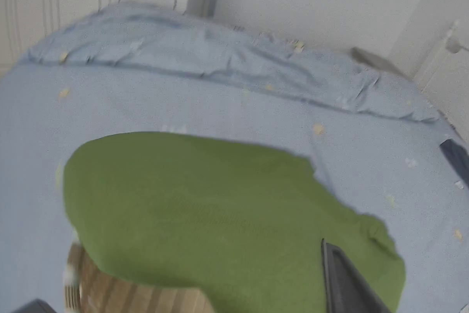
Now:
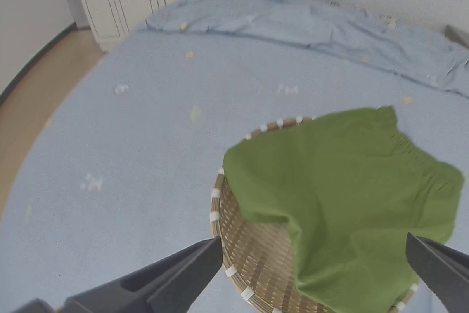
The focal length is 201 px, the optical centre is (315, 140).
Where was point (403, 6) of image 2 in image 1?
[310, 31]
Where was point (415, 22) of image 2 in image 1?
[323, 46]
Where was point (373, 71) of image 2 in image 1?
[278, 100]
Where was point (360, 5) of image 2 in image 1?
[268, 30]
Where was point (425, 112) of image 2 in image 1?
[339, 139]
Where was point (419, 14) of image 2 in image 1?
[326, 38]
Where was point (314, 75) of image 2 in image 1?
[207, 111]
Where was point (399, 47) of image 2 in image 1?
[305, 72]
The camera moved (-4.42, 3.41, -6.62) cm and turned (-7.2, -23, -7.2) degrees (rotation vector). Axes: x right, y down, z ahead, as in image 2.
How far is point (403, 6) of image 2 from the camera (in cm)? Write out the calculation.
In image 1: (310, 31)
Lens distortion: too large to triangulate
Estimated depth ≈ 127.9 cm
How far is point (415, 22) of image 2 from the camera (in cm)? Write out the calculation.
In image 1: (323, 46)
Lens distortion: too large to triangulate
Estimated depth ≈ 135.4 cm
